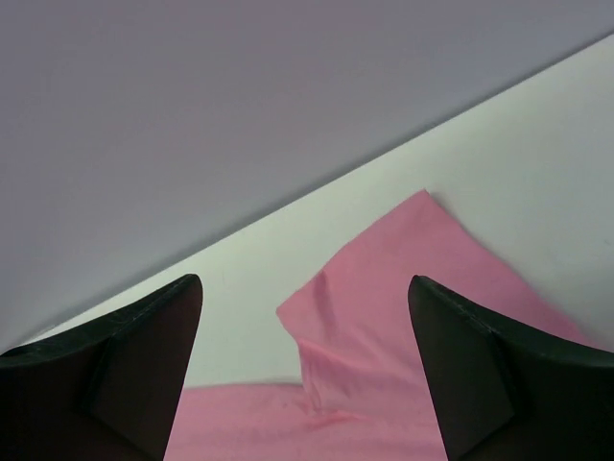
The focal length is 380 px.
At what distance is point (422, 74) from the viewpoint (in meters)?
0.278

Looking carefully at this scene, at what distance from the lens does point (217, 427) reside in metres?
0.369

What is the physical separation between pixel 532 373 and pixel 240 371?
343 millimetres

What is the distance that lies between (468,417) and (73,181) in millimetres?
322

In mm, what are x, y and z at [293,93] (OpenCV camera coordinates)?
(-8, -96, 268)

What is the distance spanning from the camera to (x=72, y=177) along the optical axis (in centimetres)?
29.7

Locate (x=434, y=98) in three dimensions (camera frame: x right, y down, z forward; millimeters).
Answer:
(105, -106, 305)

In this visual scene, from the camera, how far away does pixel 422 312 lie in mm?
128

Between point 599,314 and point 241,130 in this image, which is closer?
point 599,314

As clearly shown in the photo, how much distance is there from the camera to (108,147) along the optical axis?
0.276 m

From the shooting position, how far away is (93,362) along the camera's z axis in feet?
0.249

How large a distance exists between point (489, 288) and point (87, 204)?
13.41 inches

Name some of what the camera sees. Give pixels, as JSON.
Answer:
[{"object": "sleeve", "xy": [403, 317]}]

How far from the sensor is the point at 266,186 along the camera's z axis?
376mm

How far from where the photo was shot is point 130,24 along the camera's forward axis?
0.641 ft

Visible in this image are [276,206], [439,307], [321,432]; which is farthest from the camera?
[276,206]

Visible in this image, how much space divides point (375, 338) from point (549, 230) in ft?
0.490
